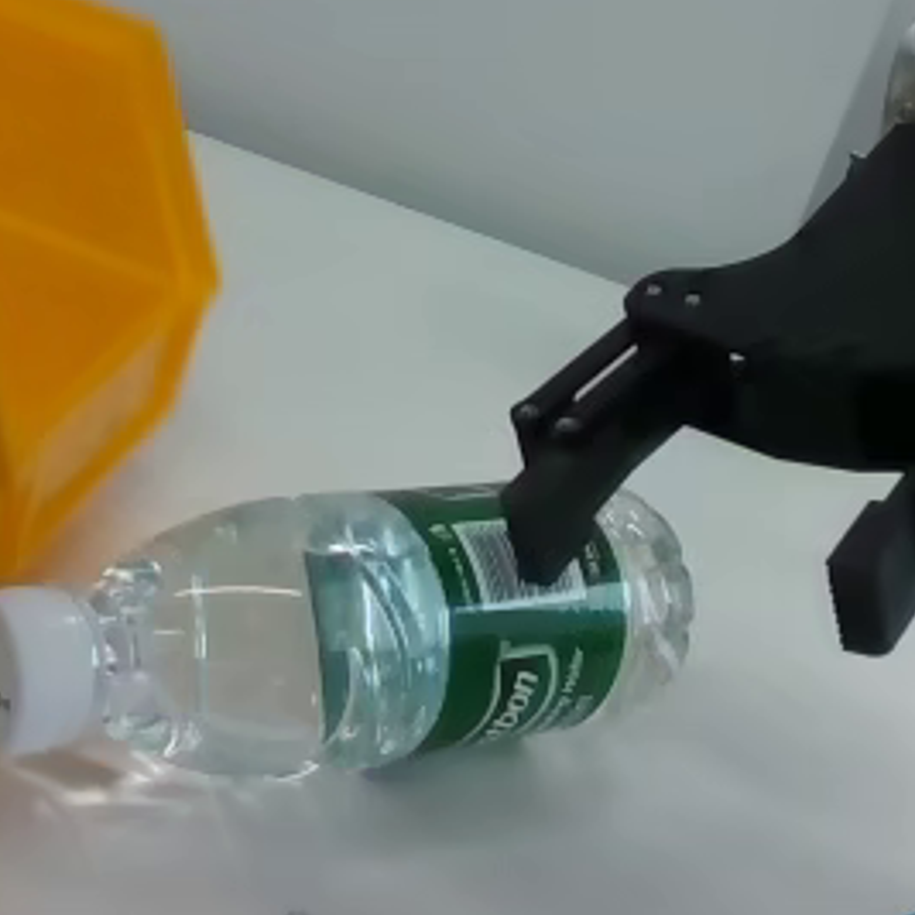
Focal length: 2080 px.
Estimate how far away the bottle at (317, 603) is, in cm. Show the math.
Physical size ≈ 5.8 cm
Edge pixels: (306, 494), (335, 770)
Size in pixels = √((335 - 306)² + (770 - 494)²) = 278 px
Distance = focal length · physical size / size in pixels = 2080 · 5.8 / 278 = 43.4 cm
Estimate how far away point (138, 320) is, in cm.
52.8
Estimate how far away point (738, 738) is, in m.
0.525
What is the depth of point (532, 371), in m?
0.714
